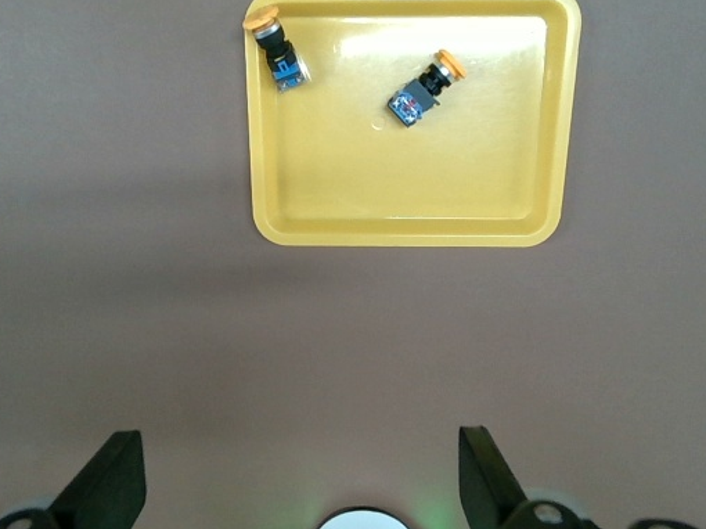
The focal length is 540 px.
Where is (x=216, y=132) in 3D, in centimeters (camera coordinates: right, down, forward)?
(-15.1, -14.6, 58.1)

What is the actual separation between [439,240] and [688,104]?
295 mm

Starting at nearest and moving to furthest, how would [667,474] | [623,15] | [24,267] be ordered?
[623,15]
[24,267]
[667,474]

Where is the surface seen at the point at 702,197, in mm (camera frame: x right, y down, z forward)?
(383, -74, 592)

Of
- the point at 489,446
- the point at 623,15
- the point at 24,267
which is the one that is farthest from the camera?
the point at 24,267

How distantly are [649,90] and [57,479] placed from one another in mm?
880

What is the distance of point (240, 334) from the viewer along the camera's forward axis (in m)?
0.656

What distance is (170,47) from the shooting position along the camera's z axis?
554 millimetres

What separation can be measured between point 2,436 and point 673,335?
86.8cm

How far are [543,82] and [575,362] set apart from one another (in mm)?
331

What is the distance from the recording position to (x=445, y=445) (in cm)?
69.8

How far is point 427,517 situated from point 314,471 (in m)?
0.165

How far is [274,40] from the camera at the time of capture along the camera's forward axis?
1.671 ft

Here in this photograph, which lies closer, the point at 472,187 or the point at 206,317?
the point at 472,187

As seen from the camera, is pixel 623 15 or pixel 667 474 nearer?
pixel 623 15

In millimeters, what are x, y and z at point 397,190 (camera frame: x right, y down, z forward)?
(50, -83, 599)

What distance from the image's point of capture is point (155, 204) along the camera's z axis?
23.93 inches

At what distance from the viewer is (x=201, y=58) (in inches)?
21.94

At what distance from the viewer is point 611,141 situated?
57.5 centimetres

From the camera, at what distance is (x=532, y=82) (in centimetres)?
55.9

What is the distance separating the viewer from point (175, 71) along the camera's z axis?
562 millimetres

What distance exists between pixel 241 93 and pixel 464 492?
510 millimetres

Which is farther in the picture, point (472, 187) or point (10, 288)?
point (10, 288)
